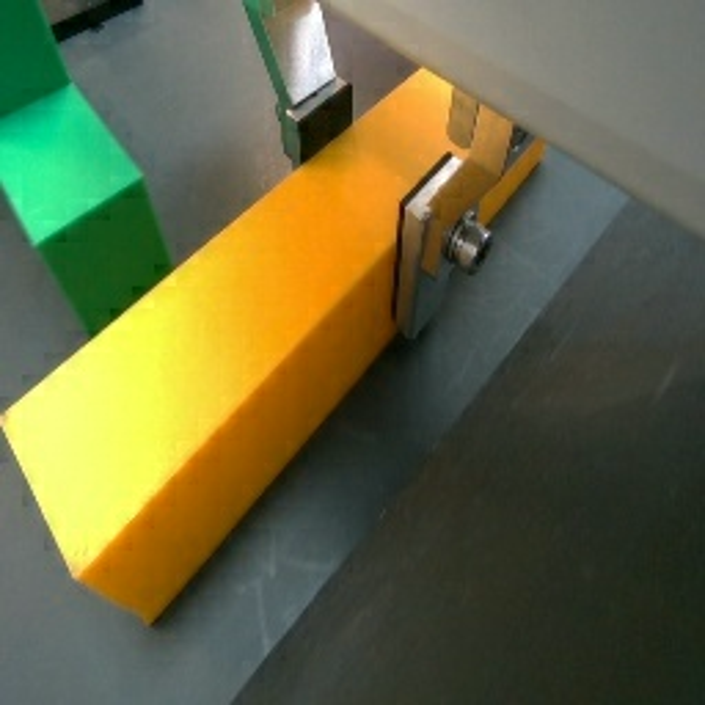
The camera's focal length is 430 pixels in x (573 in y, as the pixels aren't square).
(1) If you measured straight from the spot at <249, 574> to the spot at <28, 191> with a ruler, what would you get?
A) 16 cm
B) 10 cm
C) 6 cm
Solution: B)
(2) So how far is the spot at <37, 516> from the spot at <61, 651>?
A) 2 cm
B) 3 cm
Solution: B)
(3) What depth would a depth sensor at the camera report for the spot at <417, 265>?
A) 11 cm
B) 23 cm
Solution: A)
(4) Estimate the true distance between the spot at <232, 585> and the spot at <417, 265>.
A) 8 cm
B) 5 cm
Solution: A)
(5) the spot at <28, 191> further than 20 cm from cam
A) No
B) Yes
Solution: A)
